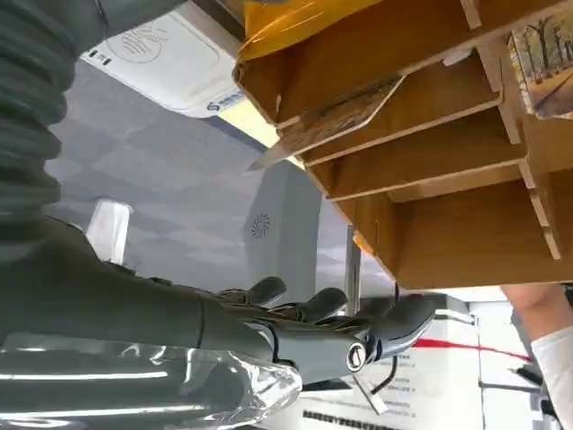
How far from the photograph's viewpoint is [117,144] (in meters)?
2.003

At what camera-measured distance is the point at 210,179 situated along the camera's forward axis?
2.353 metres

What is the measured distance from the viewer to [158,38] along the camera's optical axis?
8.45 inches

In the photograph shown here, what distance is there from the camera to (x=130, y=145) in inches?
78.29

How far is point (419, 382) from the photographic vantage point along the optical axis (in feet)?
15.934

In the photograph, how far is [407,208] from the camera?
0.266 meters

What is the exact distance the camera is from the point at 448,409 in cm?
457.2

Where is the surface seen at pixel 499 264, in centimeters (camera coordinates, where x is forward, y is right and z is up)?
(21.0, 12.1, -2.8)

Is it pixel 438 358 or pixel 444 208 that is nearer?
pixel 444 208

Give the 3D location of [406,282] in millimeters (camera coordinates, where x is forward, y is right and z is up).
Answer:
(246, 79, -44)

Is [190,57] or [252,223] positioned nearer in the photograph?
[190,57]

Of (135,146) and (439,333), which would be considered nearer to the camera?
(135,146)

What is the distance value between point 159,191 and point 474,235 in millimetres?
2553

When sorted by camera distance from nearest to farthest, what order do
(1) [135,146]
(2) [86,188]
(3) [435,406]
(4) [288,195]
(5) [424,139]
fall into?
(5) [424,139] < (4) [288,195] < (1) [135,146] < (2) [86,188] < (3) [435,406]

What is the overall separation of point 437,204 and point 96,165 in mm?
2363

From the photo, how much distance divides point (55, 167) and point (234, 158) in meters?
1.123

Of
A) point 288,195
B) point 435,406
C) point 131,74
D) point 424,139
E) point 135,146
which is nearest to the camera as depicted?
point 424,139

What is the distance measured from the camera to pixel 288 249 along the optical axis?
132.9 cm

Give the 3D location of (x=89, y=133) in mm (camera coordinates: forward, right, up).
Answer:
(1902, -927, 387)

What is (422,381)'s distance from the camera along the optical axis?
190.72 inches

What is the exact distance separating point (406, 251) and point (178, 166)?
208.0 cm

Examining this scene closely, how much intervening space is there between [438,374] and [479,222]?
526.1cm

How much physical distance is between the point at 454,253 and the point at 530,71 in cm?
11.5
